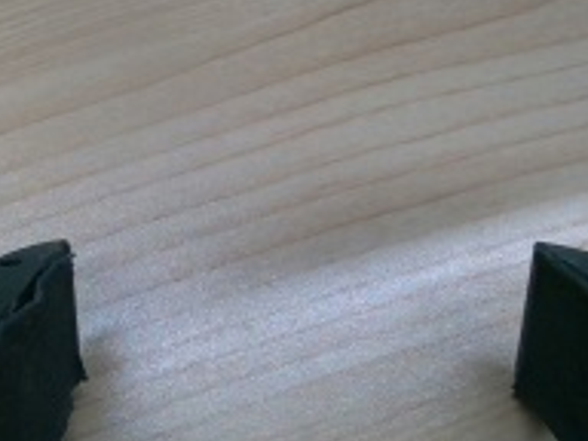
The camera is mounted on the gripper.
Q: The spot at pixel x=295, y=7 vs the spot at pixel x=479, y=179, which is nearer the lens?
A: spot at pixel x=479, y=179
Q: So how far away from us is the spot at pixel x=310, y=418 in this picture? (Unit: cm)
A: 10.2
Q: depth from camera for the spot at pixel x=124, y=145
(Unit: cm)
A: 12.6
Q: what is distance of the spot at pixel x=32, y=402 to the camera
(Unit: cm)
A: 7.2
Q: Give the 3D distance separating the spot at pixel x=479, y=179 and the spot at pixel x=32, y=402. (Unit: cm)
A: 9.0
